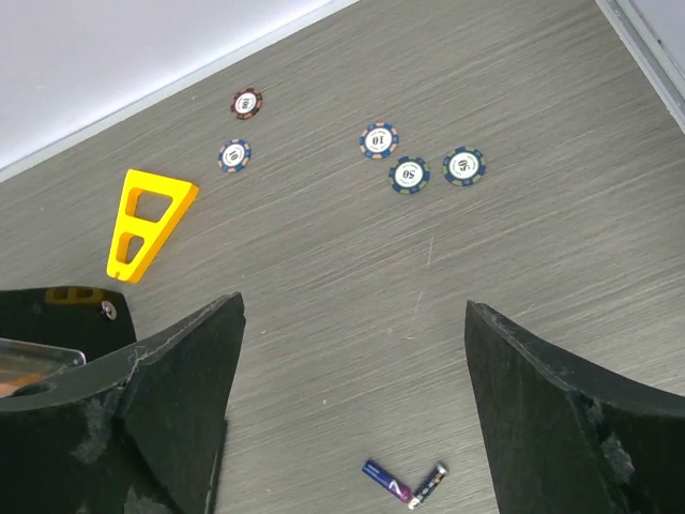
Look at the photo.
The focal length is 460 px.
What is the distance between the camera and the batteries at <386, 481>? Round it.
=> Around 37 cm.
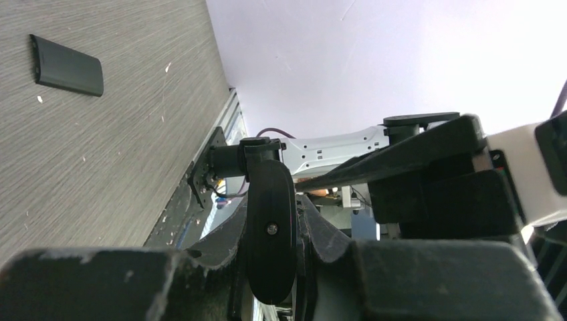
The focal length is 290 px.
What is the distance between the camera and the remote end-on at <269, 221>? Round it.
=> Around 9 cm.
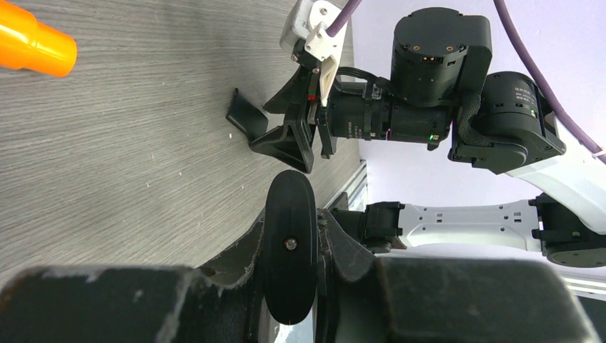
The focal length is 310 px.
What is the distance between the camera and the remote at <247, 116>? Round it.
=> Around 36 cm.
